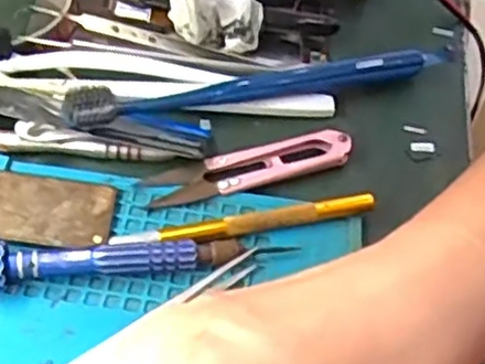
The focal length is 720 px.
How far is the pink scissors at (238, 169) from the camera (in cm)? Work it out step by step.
Edge pixels: (151, 200), (351, 152)
Actual size across the view ≈ 9.4 cm
Apparent size = √((351 − 151)² + (200 − 152)²) = 206 px
Distance from the camera = focal length × actual size ÷ apparent size = 720 × 9.4 ÷ 206 = 32.9 cm
